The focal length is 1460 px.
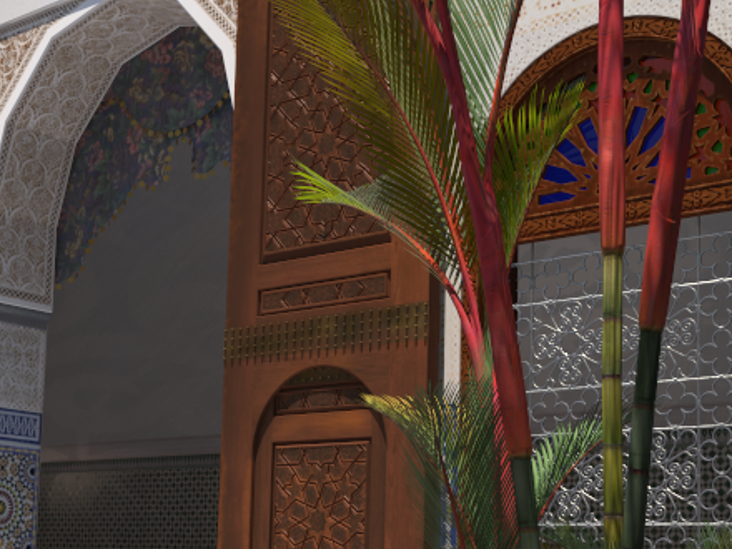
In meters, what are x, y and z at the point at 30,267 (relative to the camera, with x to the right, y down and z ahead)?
(-0.98, -0.02, 4.23)

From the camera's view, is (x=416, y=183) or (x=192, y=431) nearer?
(x=416, y=183)

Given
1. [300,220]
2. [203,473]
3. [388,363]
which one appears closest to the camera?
[388,363]

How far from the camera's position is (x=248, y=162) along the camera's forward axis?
339cm

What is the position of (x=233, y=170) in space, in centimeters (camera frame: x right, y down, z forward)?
(-31, -24, 341)

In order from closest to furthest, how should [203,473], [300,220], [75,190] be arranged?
[300,220], [75,190], [203,473]

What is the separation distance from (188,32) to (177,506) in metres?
3.14

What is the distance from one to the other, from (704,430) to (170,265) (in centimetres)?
287

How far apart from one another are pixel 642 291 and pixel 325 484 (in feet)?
4.53

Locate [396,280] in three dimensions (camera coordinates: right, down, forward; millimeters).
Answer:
(61, 14, 3048)

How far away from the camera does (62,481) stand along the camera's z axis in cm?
725

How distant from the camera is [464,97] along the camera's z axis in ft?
6.38

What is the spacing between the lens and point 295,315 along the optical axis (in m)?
3.21

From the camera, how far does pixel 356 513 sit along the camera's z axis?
3.02 metres

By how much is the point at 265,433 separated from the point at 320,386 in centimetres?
18

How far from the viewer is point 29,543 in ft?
13.6

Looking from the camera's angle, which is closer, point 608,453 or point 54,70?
point 608,453

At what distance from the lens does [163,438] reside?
6.83 meters

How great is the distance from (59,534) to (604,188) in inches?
221

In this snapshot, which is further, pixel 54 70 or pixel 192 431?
pixel 192 431

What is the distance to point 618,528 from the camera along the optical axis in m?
2.00

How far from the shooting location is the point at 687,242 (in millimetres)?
5332

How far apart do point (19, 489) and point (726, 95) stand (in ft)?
7.68
